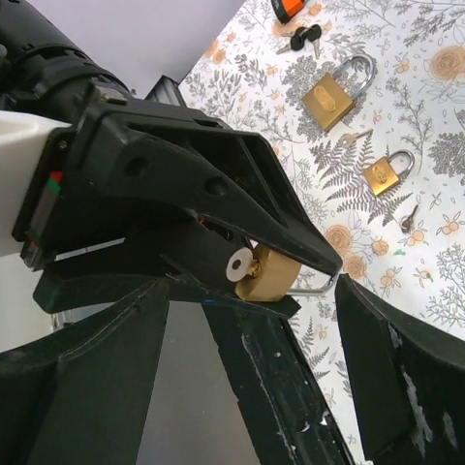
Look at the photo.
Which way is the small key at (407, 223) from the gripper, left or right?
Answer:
Right, I think.
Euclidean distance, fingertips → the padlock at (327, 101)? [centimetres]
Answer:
My estimate: 41.3 cm.
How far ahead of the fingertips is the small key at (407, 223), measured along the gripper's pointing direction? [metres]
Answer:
0.202 m.
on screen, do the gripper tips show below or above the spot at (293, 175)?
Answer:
The gripper tips appear below the spot at (293, 175) in the picture.
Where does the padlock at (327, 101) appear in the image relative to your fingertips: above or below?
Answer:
In the image, the padlock at (327, 101) is above the fingertips.
